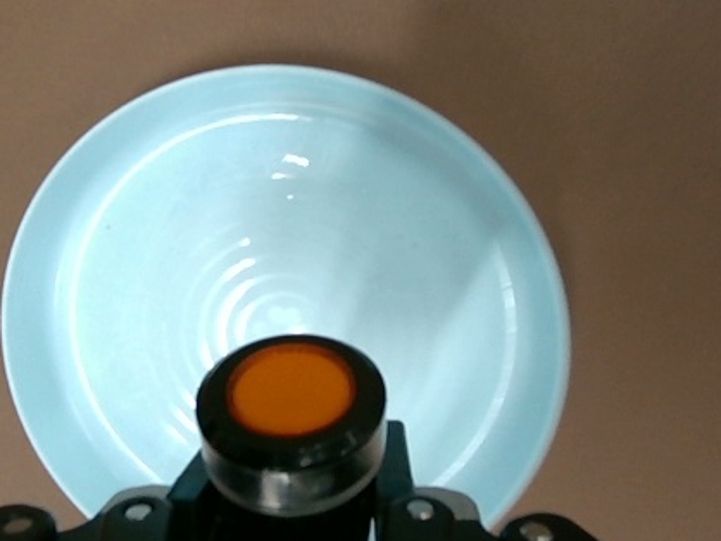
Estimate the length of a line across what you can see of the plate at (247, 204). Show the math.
Physical size ≈ 18.2 cm
Edges: (4, 286), (565, 298)
Size in pixels = √((565 − 4)² + (298 − 286)²) = 561 px
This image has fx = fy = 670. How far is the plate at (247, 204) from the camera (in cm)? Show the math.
Depth = focal length × physical size / size in pixels = 670 × 18.2 / 561 = 21.7 cm
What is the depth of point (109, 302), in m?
0.229
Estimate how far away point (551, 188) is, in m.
0.222
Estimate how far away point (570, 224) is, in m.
0.224
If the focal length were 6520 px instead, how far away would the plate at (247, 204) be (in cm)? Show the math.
Depth = focal length × physical size / size in pixels = 6520 × 18.2 / 561 = 211.5 cm
